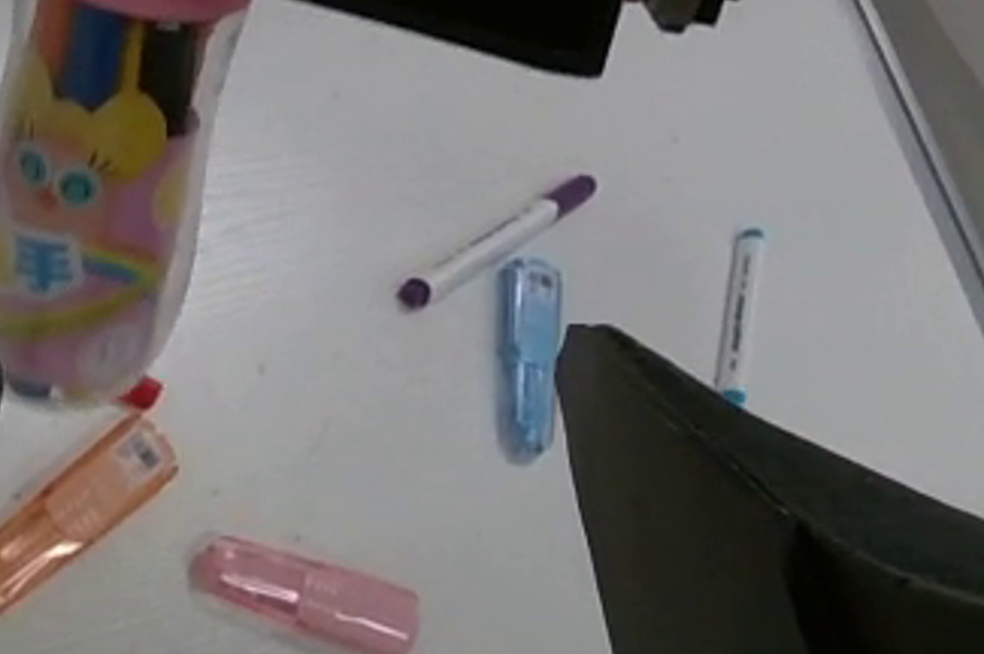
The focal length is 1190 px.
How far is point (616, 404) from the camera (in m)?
0.123
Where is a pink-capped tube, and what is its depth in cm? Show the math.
Pixel: (349, 610)
Endpoints: (194, 554), (417, 633)
Size in the image = sqrt((417 - 194)^2 + (633 - 554)^2) = 237 px
Actual size: about 8.8 cm
Distance from the camera = focal length * actual size / size in the image = 1190 * 8.8 / 237 = 44.2 cm
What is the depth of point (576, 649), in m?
0.471
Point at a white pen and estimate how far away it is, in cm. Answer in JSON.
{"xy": [746, 264], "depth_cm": 59.1}
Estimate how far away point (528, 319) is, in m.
0.508
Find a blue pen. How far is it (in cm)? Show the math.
Pixel: (531, 280)
Endpoints: (531, 261), (531, 458)
Size in the image = 458 - 261 = 197 px
Actual size: about 8.5 cm
Distance from the camera = focal length * actual size / size in the image = 1190 * 8.5 / 197 = 51.3 cm
